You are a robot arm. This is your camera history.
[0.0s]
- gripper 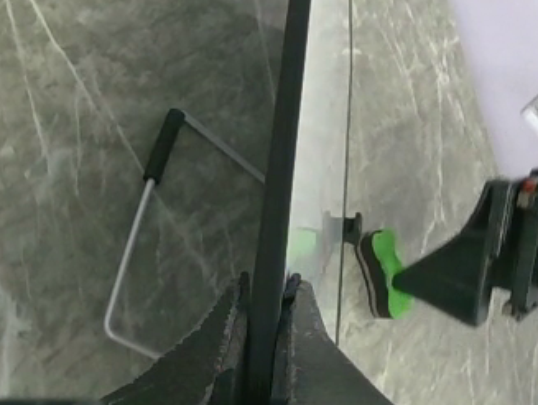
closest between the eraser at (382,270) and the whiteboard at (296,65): the whiteboard
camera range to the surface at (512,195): 415 mm
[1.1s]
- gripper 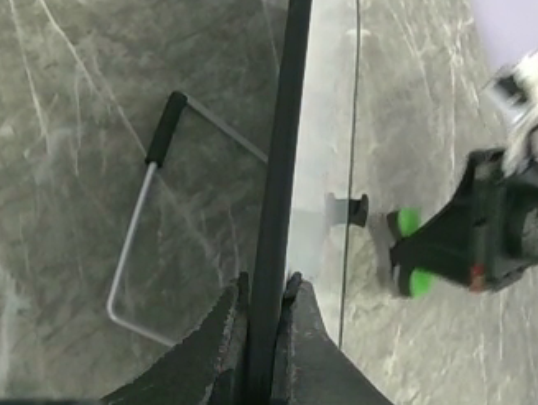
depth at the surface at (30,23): 347 mm
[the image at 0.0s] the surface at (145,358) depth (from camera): 365 mm
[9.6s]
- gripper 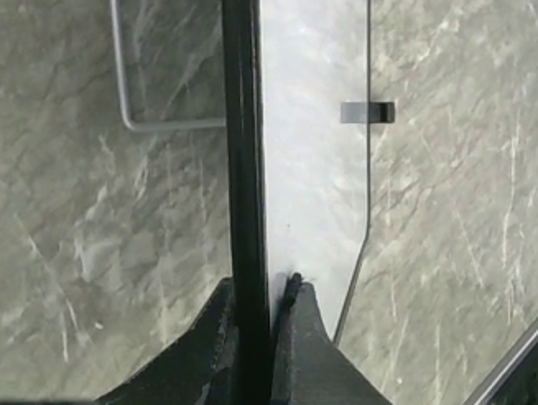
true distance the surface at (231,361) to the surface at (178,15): 270 mm
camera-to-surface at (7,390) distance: 301 mm
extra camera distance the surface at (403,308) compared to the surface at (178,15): 133 mm
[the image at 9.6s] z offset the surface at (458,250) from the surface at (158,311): 156 mm
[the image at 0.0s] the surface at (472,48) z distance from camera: 819 mm
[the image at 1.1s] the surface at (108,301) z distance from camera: 353 mm
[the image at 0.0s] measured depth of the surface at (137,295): 368 mm
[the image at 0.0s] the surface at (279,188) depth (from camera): 132 mm
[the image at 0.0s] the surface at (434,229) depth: 646 mm
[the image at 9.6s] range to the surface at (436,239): 482 mm
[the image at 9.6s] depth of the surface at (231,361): 96 mm
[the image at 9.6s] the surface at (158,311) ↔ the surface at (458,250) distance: 261 mm
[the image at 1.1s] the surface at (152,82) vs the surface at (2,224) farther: the surface at (152,82)
